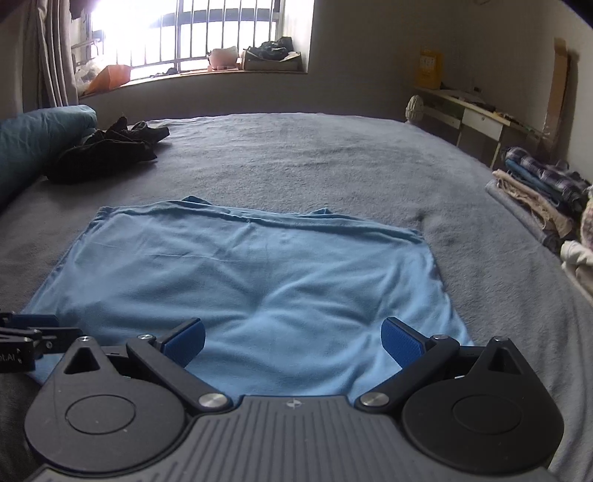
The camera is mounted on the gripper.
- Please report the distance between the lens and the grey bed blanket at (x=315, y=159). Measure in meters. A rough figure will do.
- 0.55 m
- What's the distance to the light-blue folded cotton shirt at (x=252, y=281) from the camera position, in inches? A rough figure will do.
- 11 in
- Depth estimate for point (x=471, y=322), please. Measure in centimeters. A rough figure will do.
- 25 cm
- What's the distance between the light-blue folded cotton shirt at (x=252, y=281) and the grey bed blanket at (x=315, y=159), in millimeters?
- 365 mm
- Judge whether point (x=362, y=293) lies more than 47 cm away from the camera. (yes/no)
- no
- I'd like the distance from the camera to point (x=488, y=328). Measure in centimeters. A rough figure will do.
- 24 cm
